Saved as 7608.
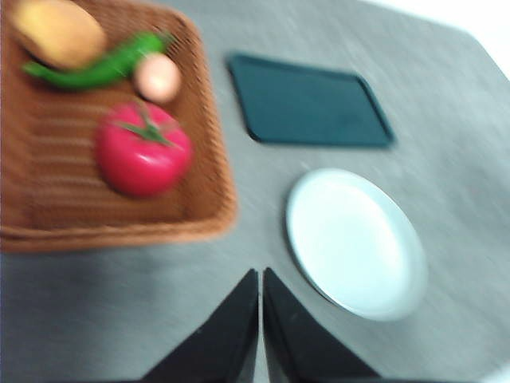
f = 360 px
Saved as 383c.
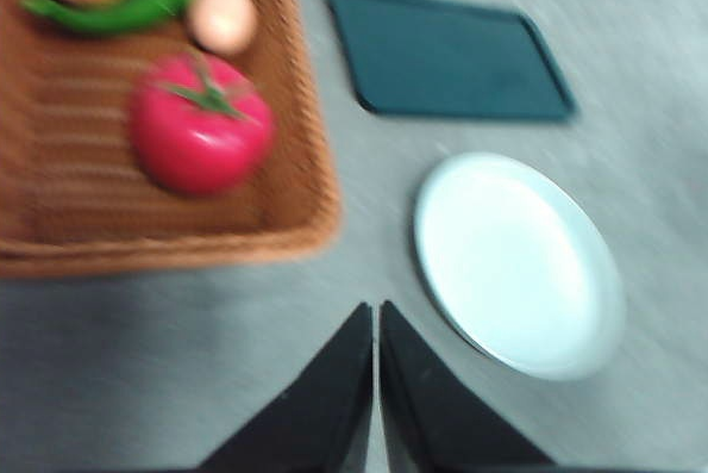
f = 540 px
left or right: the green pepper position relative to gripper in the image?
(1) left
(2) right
(1)
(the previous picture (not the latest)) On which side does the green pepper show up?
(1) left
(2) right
(1)
